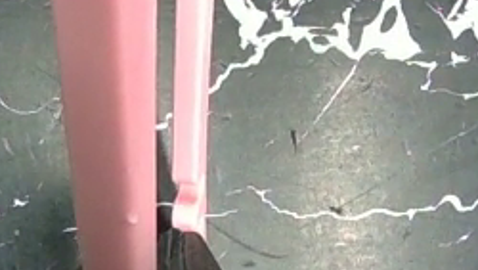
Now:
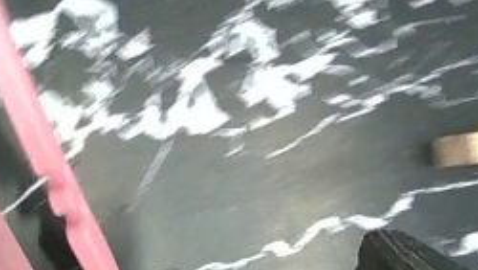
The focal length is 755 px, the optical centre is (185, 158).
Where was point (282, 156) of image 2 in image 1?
[472, 100]
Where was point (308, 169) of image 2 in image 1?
out of view
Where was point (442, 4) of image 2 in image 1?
out of view
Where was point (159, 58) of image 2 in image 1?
out of view
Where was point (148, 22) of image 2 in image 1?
out of view
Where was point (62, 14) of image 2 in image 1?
out of view
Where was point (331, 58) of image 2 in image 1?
out of view
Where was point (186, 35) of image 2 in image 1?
out of view
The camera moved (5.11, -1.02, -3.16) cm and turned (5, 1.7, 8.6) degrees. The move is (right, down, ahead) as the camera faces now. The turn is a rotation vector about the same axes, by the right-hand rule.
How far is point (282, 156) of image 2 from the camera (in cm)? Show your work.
Same point in image 1: (472, 100)
Lens distortion: small
With the camera's turn undone = (472, 100) rotated by (-5, -1.7, -8.6) degrees = (439, 126)
Shift in x = 439 − 282 = 157 px
Pixels from centre = 439 − 185 = 254 px
Depth = (focal length × move right − pixels from centre × move ahead) ÷ shift = (755 × 5.11 − 254 × (-3.16)) ÷ 157 = (3858.05 − (-802.64)) ÷ 157 = 4660.69 ÷ 157 = 29.7 cm
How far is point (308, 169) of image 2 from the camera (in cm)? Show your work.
Same point in image 1: out of view, so can't triangulate
Estimated depth ≈ 29.7 cm
